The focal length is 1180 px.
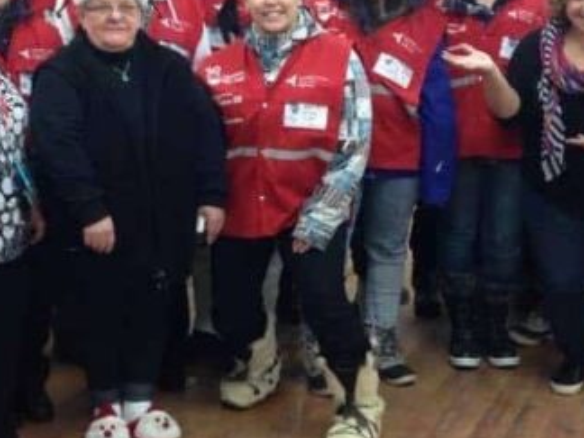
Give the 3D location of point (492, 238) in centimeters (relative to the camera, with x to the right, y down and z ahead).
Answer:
(65, 6, 383)

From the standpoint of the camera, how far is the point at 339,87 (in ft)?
10.8

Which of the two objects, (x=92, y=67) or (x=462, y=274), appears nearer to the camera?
(x=92, y=67)

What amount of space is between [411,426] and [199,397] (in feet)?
2.31

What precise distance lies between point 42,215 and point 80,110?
321mm

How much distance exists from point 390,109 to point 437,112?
15cm

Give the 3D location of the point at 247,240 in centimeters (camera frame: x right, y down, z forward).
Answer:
(-13, 6, 343)

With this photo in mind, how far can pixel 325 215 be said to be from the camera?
10.8 ft

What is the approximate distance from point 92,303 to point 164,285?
205mm

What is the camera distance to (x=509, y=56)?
12.3 feet

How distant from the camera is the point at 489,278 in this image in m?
3.90

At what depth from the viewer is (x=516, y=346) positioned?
411 centimetres

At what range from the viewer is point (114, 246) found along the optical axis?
3.24 m

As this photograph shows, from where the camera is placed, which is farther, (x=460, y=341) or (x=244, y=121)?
(x=460, y=341)

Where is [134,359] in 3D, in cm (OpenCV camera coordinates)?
(-45, 40, 345)

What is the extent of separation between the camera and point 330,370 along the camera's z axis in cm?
342

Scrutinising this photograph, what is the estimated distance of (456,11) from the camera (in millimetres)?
3756

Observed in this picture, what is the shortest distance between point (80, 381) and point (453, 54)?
1658 mm

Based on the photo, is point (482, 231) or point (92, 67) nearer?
point (92, 67)

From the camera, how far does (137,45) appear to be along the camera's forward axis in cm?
325

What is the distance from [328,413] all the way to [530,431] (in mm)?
601
